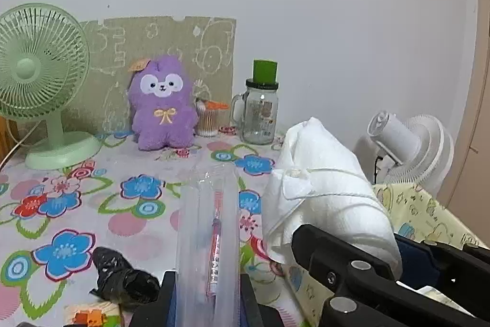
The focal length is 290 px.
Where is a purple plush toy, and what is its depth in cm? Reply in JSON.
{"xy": [160, 105], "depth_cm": 57.0}
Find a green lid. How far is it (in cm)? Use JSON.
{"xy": [265, 71], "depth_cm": 55.9}
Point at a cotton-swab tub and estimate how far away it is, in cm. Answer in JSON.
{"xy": [208, 122], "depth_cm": 65.3}
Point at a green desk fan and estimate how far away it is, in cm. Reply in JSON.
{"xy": [34, 81], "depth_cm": 39.3}
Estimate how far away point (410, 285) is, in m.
0.101
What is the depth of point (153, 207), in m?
0.422
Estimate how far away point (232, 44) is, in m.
0.638
